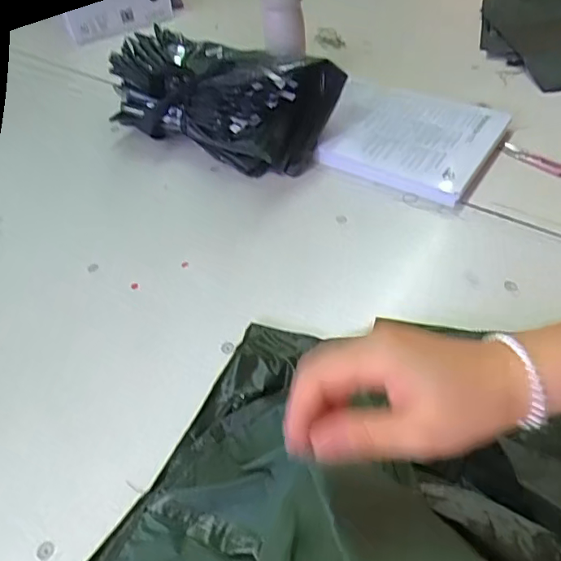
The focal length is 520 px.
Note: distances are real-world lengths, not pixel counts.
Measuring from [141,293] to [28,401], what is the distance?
169mm

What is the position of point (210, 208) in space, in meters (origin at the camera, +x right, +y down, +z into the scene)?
(-0.096, -0.098, 0.705)

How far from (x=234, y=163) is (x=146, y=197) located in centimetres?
13.6

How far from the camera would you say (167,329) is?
0.592 m

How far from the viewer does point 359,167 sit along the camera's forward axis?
2.398ft

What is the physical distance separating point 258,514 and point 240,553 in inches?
1.18

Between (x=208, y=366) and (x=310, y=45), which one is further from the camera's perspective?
(x=310, y=45)

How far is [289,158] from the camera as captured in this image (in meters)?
0.735

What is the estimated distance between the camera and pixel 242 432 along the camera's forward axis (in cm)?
46.5

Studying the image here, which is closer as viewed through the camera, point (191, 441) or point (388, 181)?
point (191, 441)

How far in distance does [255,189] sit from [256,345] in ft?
0.866

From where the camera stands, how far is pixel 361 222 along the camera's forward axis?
2.184ft

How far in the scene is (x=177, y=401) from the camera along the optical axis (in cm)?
52.7

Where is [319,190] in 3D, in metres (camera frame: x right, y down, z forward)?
(0.055, -0.125, 0.718)

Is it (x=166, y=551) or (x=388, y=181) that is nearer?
(x=166, y=551)

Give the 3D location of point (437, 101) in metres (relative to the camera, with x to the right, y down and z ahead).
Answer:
(0.238, -0.272, 0.783)

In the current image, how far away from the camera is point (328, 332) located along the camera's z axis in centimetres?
55.6

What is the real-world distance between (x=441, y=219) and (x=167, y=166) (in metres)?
0.405

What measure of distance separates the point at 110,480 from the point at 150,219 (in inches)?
13.84

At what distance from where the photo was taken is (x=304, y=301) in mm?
601

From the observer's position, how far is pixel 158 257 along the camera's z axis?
66.3 cm

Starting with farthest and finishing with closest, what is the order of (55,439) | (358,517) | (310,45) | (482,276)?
(310,45) → (482,276) → (55,439) → (358,517)

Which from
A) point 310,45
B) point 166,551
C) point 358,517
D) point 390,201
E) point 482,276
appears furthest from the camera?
point 310,45
